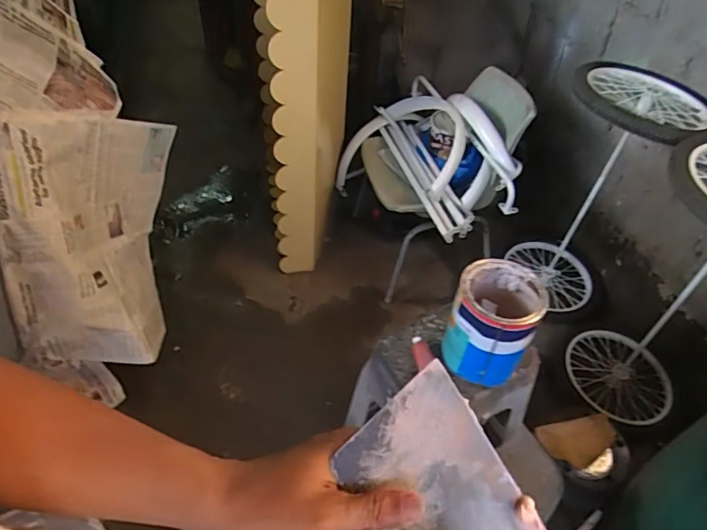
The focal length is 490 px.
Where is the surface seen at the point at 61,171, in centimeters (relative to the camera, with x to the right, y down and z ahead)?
(-61.5, -20.1, 111.5)

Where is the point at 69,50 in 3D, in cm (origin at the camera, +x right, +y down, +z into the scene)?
(-61.1, -47.0, 113.6)

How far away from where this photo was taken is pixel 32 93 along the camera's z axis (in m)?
1.028

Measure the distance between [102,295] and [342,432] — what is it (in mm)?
1026

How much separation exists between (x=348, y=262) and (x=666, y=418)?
4.370 feet

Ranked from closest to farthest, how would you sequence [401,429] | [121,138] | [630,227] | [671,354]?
[401,429], [121,138], [671,354], [630,227]

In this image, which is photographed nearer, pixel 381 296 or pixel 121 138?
pixel 121 138

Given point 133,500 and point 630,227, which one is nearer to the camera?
point 133,500

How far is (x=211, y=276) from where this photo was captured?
6.410ft

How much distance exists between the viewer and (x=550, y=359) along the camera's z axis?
1830mm

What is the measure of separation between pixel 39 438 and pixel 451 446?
0.279 meters

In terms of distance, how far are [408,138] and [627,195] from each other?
85.0 cm

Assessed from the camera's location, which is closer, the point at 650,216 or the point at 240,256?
the point at 650,216

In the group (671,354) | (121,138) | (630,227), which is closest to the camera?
(121,138)

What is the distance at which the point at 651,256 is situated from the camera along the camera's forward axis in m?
1.682

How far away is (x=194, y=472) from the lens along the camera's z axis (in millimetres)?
349

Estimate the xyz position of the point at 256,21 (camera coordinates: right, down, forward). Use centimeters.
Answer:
(-34.2, -88.7, 182.2)

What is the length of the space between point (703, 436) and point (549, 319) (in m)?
0.825

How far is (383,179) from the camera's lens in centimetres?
176.3

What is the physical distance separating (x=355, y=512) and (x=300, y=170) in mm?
1354

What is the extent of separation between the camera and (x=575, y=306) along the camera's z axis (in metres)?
1.903

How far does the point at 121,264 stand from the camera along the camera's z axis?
1.334 meters

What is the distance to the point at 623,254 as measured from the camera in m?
1.812
